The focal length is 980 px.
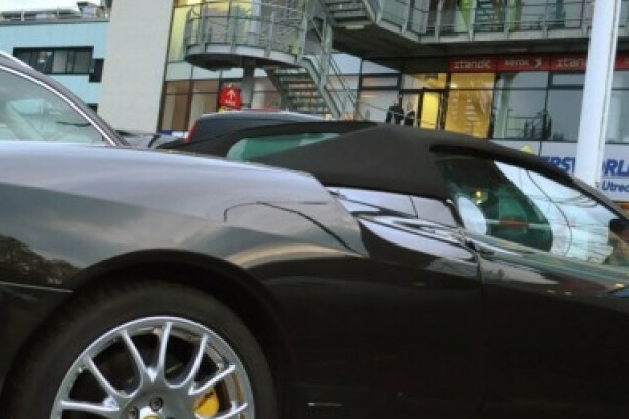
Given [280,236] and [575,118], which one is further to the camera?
[575,118]

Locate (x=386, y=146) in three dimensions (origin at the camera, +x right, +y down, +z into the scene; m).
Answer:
(0.25, -0.22, 3.40)

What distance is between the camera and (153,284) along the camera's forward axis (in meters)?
2.67

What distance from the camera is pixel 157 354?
8.68 feet

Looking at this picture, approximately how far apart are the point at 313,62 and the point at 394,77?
3.43 meters

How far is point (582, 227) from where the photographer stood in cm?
384

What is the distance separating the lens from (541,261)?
136 inches

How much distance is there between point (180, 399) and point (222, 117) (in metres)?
5.84

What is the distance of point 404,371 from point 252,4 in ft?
76.7

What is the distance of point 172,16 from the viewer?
33165 mm

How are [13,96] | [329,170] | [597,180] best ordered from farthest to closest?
[597,180] > [13,96] > [329,170]

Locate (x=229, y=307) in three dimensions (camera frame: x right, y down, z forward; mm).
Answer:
(-249, 286, 2837)

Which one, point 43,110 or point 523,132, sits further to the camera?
point 523,132

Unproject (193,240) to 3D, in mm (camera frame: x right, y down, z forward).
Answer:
(-333, 87, 2686)

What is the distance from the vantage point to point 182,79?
32305mm

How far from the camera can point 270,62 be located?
81.9ft

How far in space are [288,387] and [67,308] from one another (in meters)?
0.69

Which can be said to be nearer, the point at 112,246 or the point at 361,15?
the point at 112,246

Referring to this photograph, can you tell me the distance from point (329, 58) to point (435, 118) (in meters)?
3.52

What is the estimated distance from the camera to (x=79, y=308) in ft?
8.39

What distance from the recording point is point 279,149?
3696 mm

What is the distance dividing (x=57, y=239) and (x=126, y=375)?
1.37ft

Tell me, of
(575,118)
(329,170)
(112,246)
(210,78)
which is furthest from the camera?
(210,78)
